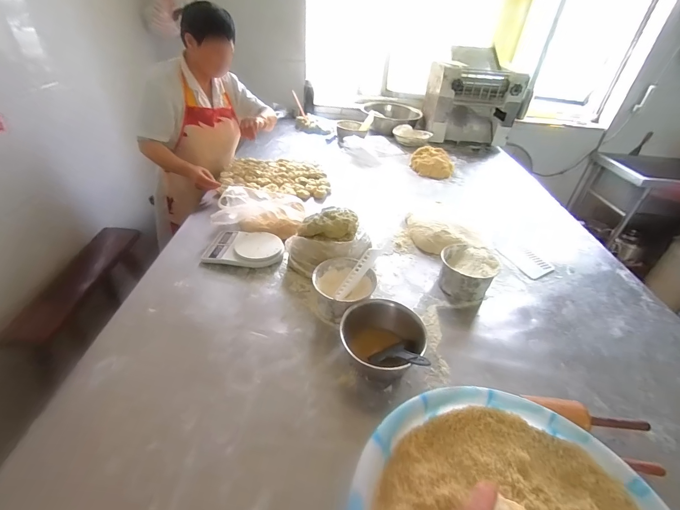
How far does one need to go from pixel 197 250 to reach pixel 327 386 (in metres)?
0.575

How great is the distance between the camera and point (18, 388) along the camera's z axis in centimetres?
110.9

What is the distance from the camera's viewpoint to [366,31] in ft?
6.407

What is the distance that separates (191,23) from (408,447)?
138.5 cm

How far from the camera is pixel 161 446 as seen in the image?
558 millimetres

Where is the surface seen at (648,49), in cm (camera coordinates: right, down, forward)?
(165.9, -110.4, 180.7)

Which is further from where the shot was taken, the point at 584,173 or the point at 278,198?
the point at 584,173

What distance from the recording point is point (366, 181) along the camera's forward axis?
4.637 feet

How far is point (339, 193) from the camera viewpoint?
51.65 inches

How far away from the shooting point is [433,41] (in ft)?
6.691

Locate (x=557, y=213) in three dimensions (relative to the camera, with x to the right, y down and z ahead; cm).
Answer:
(87.3, -16.9, 135.2)

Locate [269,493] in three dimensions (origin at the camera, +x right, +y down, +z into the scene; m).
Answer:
(-0.108, 0.368, 0.518)

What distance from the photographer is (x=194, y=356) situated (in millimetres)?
705

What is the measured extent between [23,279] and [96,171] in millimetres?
504

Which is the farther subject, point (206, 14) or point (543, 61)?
point (543, 61)

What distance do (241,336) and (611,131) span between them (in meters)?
2.487

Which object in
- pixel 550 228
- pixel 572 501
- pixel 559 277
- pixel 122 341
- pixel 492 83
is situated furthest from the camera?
pixel 492 83

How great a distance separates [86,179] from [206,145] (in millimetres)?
515

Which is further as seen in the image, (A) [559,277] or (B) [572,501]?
(A) [559,277]

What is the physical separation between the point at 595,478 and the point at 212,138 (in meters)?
1.421

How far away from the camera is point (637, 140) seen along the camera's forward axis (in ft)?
6.940

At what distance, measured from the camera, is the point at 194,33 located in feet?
3.805

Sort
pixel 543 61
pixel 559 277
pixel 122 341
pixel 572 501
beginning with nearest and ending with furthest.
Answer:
pixel 572 501 < pixel 122 341 < pixel 559 277 < pixel 543 61
